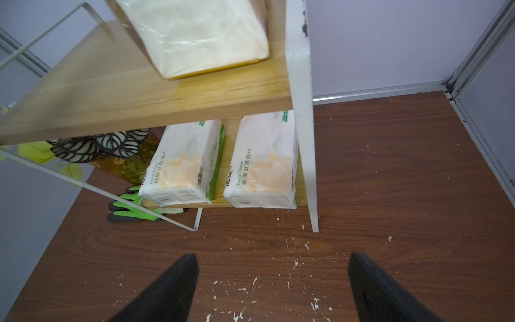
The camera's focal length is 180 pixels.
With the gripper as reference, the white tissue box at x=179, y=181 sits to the left.
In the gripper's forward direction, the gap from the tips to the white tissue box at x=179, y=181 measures 14.7 centimetres.
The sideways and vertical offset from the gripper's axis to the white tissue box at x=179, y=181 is 12.4 centimetres to the left and 4.6 centimetres down.
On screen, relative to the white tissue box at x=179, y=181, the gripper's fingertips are lower.
